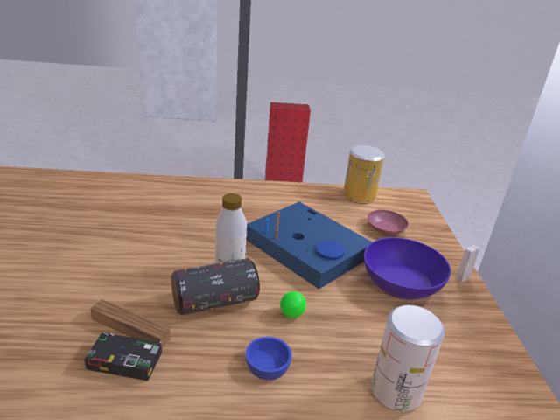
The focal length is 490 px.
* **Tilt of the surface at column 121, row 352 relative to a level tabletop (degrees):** 0 deg
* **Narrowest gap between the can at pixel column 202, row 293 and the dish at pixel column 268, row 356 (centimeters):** 8 centimetres
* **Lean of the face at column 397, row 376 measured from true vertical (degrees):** 0 deg
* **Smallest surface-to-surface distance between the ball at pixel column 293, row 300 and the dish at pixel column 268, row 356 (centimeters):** 5 centimetres
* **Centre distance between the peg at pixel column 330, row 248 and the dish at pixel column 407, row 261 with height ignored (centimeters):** 13 centimetres
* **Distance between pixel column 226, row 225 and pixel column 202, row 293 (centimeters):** 11 centimetres
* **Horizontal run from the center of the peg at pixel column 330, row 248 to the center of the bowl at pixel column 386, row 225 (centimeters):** 19 centimetres
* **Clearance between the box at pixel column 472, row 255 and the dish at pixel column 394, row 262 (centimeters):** 3 centimetres
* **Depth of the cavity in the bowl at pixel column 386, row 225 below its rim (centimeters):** 2 centimetres
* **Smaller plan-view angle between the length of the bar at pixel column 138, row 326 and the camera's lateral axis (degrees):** 25 deg
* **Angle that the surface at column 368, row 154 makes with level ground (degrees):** 2 deg
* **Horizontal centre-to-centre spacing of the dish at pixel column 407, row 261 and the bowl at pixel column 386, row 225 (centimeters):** 17 centimetres
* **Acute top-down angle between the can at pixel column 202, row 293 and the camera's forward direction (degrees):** 65 deg
